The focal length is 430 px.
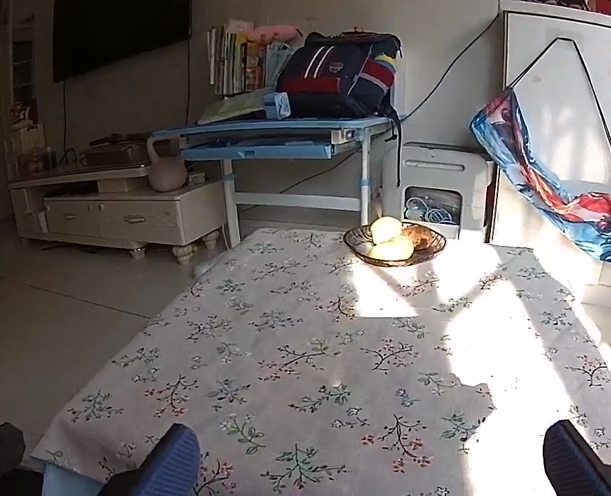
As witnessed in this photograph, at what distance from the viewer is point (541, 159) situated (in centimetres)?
113.9

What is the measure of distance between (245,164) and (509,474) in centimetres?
170.4

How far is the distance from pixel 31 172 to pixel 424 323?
2647mm

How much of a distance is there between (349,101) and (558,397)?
3.336 ft

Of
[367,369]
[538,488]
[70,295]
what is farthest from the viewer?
[70,295]

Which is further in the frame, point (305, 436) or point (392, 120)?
point (392, 120)

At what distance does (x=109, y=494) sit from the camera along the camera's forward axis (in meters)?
0.072

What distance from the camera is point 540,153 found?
1137 mm

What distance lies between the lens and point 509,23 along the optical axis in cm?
105.7

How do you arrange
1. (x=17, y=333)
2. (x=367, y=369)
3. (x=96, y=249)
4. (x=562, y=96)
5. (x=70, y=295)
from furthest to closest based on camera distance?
1. (x=96, y=249)
2. (x=70, y=295)
3. (x=17, y=333)
4. (x=562, y=96)
5. (x=367, y=369)

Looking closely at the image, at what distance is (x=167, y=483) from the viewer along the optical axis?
86mm

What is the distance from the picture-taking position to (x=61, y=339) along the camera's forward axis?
1279mm

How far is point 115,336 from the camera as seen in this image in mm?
1273

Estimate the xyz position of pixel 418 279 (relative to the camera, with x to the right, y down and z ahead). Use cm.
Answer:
(14.4, 3.9, 52.6)

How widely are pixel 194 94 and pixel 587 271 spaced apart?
1.810m

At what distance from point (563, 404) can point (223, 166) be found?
1601 mm

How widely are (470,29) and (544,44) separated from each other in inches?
13.72

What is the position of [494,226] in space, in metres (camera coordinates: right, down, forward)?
(0.607, -0.081, 1.280)

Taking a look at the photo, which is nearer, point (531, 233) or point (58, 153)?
point (531, 233)

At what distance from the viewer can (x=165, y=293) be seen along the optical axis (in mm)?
1527

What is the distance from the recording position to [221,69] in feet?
5.131

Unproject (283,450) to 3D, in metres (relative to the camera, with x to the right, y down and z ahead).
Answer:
(-0.019, 0.143, 0.278)

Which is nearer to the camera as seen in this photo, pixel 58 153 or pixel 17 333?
pixel 17 333
